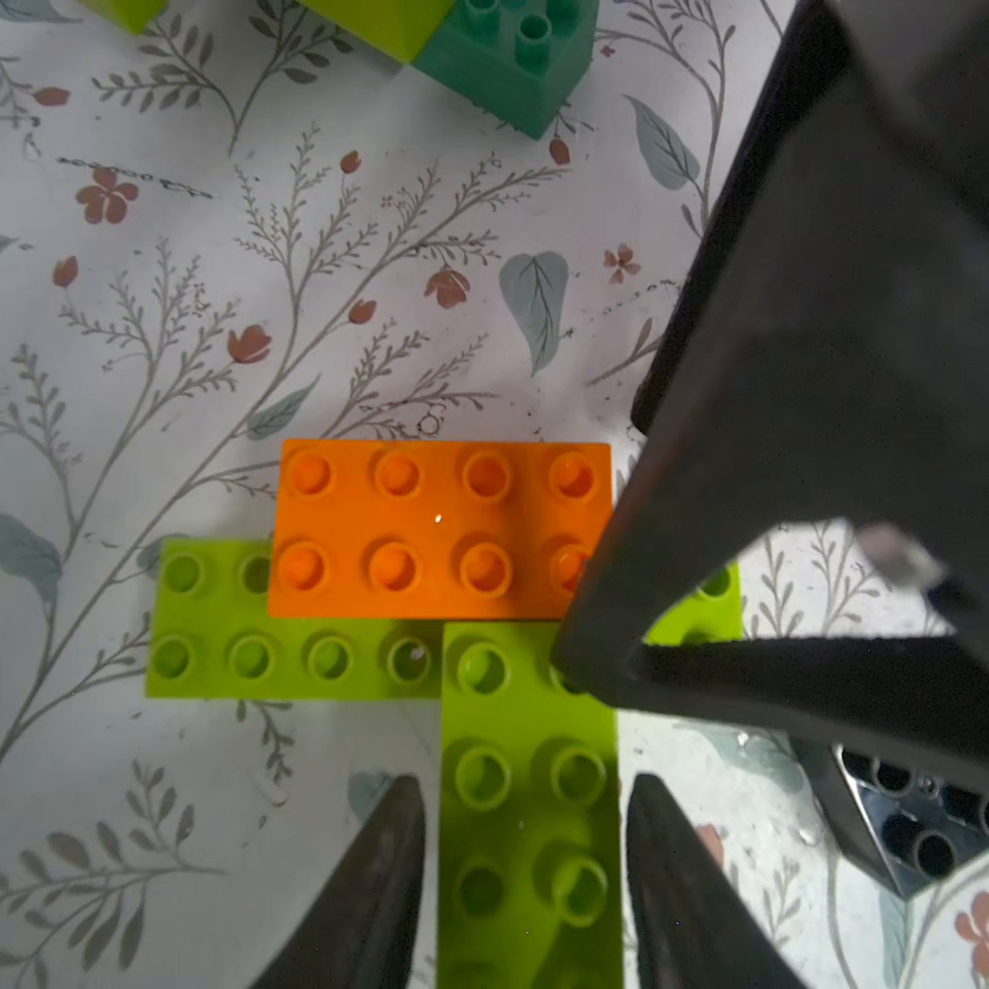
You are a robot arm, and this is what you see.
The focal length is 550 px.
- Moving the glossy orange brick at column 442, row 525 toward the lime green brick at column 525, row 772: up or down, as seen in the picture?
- Down.
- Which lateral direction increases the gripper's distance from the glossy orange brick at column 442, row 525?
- Right.
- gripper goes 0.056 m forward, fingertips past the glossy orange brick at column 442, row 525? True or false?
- True.
